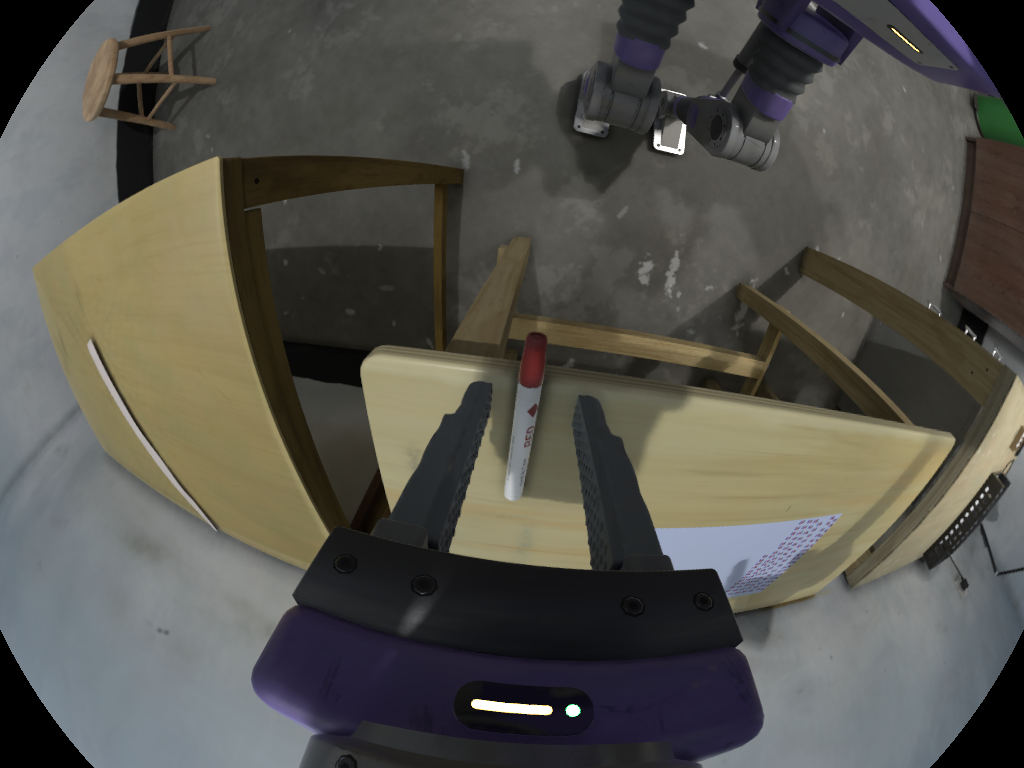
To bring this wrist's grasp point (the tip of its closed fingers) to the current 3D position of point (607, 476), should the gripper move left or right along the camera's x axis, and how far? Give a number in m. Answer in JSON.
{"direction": "right", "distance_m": 0.020}

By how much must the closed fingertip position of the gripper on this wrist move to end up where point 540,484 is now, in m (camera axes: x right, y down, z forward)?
(0.011, 0.067, 0.086)

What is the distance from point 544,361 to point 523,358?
0.038 feet

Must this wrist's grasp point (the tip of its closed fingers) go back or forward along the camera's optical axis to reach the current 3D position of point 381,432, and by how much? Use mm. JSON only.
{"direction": "forward", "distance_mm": 73}

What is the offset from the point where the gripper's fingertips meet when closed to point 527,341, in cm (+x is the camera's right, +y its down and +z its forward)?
(-0.2, -3.2, 1.2)

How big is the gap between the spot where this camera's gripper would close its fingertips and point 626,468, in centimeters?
6.9

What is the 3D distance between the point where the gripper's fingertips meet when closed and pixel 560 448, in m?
0.076

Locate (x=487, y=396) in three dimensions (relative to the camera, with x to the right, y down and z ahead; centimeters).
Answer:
(-1.1, 0.5, 15.0)

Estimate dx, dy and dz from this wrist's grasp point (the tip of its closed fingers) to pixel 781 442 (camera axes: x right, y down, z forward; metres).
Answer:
(0.206, 0.037, 0.045)

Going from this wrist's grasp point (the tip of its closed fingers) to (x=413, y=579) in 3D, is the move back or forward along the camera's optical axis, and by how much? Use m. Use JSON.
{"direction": "back", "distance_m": 0.116}

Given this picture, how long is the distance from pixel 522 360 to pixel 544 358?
12 mm

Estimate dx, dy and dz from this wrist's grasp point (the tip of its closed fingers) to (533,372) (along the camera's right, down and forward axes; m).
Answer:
(0.001, -0.016, 0.017)

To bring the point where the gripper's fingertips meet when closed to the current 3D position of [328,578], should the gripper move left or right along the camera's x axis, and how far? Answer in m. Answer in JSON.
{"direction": "left", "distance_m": 0.042}

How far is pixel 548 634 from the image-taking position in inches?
1.74

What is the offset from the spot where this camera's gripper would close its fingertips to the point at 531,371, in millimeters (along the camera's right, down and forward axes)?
(0, -17, 17)

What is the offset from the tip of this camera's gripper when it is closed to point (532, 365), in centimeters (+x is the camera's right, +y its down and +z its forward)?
(0.1, -2.0, 1.5)

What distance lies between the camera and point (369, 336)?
105.6cm

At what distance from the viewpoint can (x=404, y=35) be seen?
536 millimetres

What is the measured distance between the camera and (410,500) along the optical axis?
8.3 cm

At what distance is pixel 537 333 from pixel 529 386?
0.030 metres
